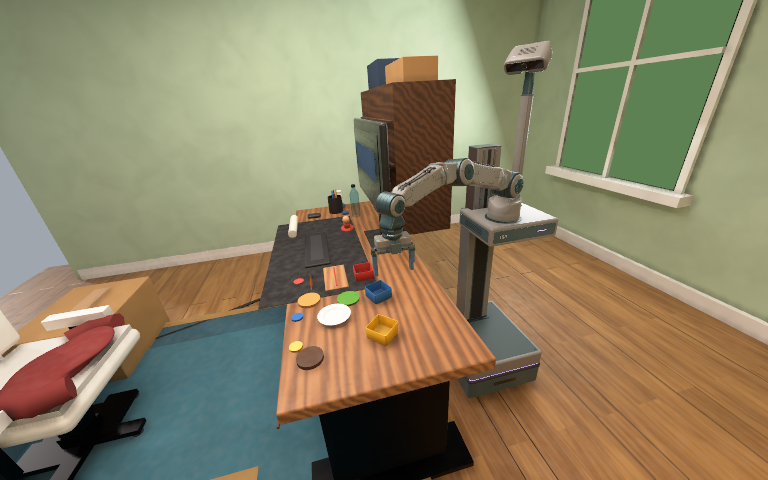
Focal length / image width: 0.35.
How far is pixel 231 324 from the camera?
7.578ft

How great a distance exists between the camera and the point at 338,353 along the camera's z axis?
1020mm

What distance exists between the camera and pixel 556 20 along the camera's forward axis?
302.7cm

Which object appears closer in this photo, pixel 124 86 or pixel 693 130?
pixel 693 130

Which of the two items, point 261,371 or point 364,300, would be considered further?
point 261,371

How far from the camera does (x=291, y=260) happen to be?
1.667 meters

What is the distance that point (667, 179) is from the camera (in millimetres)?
2241

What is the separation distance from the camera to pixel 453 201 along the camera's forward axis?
3858mm

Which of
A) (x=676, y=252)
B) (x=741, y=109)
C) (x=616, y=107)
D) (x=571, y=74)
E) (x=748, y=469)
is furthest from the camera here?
(x=571, y=74)

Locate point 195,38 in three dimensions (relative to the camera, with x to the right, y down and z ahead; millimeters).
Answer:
(-1675, -1791, 2598)

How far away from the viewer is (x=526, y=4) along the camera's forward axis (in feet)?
10.252

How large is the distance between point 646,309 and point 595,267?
24.58 inches

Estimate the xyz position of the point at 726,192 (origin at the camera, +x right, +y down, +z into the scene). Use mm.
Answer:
(2301, -319, 1964)

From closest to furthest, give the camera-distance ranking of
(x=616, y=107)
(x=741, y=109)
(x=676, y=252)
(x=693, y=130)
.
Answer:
1. (x=741, y=109)
2. (x=693, y=130)
3. (x=676, y=252)
4. (x=616, y=107)

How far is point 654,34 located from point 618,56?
27.4 cm

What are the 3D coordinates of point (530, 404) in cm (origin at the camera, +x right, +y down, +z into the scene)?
(79.3, 89.0, 158.2)

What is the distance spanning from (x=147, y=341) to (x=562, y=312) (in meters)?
3.076

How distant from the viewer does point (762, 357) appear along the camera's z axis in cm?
176.3

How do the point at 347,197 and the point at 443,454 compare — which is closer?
the point at 443,454

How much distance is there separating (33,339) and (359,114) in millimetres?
2989

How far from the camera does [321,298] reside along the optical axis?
1.322 meters

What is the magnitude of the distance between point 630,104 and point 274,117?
10.526 feet

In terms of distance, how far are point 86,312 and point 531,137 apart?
4.324 m
